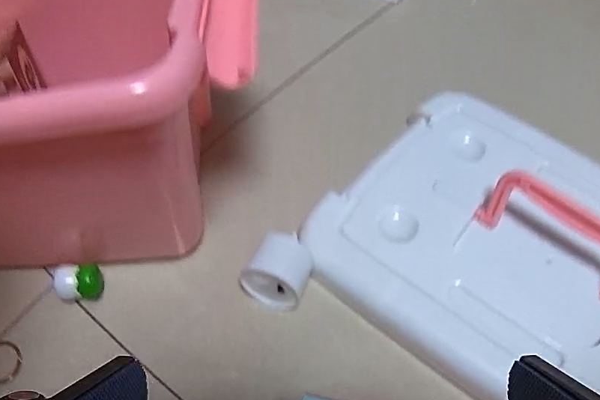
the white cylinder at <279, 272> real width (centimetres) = 3.3
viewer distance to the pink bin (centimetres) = 35.5
